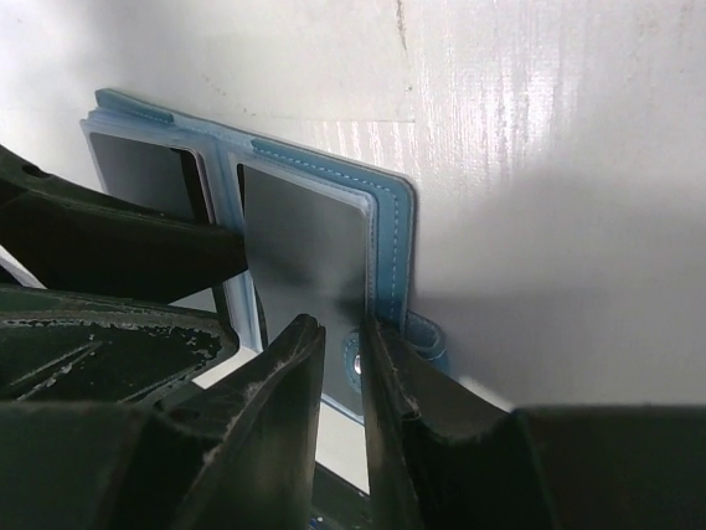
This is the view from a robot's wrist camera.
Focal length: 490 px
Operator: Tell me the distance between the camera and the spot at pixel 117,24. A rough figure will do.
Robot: approx. 17 cm
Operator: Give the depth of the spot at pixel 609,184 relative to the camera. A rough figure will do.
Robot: approx. 9 cm
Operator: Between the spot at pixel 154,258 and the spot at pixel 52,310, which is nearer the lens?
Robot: the spot at pixel 52,310
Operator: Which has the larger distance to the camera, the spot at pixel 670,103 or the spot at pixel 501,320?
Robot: the spot at pixel 501,320
